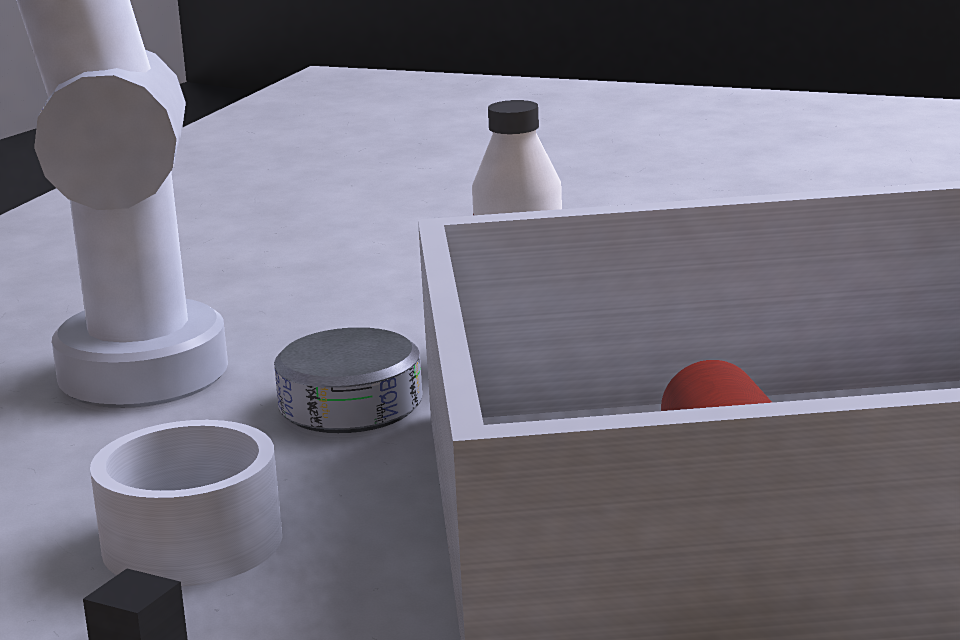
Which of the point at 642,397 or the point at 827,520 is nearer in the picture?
the point at 827,520

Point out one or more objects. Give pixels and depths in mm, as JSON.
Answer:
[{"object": "can", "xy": [348, 380], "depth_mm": 1050}]

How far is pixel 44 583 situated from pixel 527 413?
0.30 m

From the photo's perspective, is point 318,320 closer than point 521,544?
No

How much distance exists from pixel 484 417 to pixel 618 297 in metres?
0.10

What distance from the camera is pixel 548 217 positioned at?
102.8 cm

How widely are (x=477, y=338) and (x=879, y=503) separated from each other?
323 mm

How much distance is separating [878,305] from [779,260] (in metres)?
0.07

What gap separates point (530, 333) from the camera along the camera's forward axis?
1051mm

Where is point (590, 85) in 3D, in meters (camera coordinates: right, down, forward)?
(0.107, -0.227, 1.806)

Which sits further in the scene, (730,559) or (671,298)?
(671,298)

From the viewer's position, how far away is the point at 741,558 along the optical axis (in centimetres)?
78.6

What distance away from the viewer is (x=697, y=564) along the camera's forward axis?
785 mm

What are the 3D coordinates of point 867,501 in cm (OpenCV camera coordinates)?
(16.3, 7.6, 78.1)

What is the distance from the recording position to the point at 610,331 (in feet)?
3.46

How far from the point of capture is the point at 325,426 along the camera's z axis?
1059 mm

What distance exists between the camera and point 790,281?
105.2 centimetres

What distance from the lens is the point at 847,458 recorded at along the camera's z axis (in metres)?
0.77
